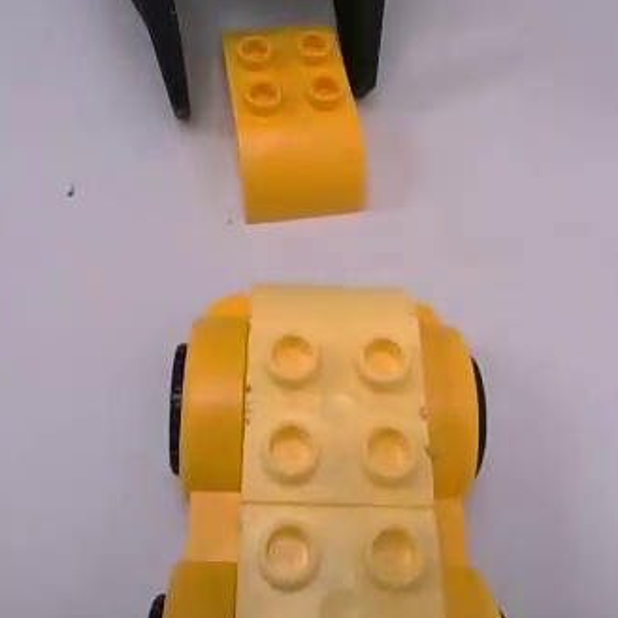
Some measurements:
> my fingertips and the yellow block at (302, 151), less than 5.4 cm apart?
No.
